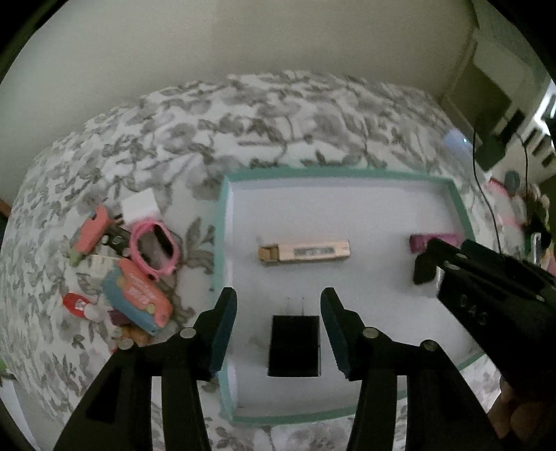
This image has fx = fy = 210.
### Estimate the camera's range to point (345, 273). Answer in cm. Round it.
20 cm

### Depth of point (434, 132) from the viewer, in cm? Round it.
29 cm

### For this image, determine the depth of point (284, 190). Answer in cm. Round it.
23 cm

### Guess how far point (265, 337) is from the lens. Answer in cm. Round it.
18 cm

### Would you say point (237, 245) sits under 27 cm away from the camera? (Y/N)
Y

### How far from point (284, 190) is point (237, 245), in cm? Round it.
8 cm

